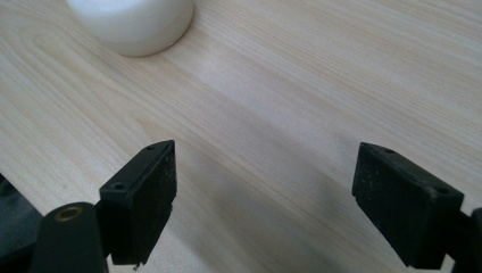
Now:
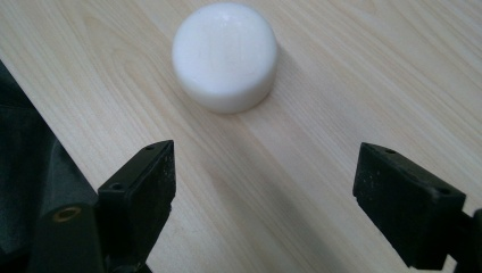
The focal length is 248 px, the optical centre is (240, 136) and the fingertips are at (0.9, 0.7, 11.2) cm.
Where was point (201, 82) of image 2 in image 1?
[94, 3]
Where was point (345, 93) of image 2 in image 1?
[276, 6]
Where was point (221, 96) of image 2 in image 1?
[118, 11]
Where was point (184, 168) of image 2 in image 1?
[110, 123]
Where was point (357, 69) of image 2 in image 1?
out of view
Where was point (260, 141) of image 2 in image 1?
[192, 73]
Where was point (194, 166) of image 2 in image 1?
[121, 118]
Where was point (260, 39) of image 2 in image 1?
out of view
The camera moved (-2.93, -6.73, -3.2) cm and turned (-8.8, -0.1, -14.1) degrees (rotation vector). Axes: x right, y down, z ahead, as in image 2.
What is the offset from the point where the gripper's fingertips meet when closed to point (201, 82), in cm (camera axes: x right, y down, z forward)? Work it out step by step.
In image 1: (94, 3)
Lens distortion: small
Corrected for the turn = (94, 3) rotated by (8.8, 0.1, 14.1) degrees = (124, -87)
Parallax in y = -87 - 82 = -169 px
Pixels from centre = -87 - 136 = -223 px
Depth = (focal length · move down - pixels from centre · move ahead) / parallax = (248 · (-6.73) - (-223) · (-3.2)) / (-169) = (-1669.04 - 713.6) / (-169) = -2382.64 / (-169) = 14.1 cm
Right of the camera = (x - centre x) · depth / focal length = (201 - 240) · 14.1 / 248 = -2.2 cm
Down from the camera = (y - centre y) · depth / focal length = (82 - 136) · 14.1 / 248 = -3.1 cm
Offset = (right, down, depth) - fingertips = (-2.2, -3.1, 14.1) - (0.9, 0.7, 11.2) = (-3.1, -3.8, 2.9) cm
Is that point where the fingertips would close? no
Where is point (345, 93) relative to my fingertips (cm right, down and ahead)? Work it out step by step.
In image 1: (276, 6)
Lens distortion: small
Corrected for the turn = (276, 6) rotated by (8.8, 0.1, 14.1) degrees = (318, -32)
Parallax in y = -32 - 93 = -125 px
Pixels from centre = -32 - 136 = -168 px
Depth = (focal length · move down - pixels from centre · move ahead) / parallax = (248 · (-6.73) - (-168) · (-3.2)) / (-125) = (-1669.04 - 537.6) / (-125) = -2206.64 / (-125) = 17.7 cm
Right of the camera = (x - centre x) · depth / focal length = (345 - 240) · 17.7 / 248 = 7.5 cm
Down from the camera = (y - centre y) · depth / focal length = (93 - 136) · 17.7 / 248 = -3.1 cm
Offset = (right, down, depth) - fingertips = (7.5, -3.1, 17.7) - (0.9, 0.7, 11.2) = (6.6, -3.8, 6.5) cm
Is that point where the fingertips would close? no
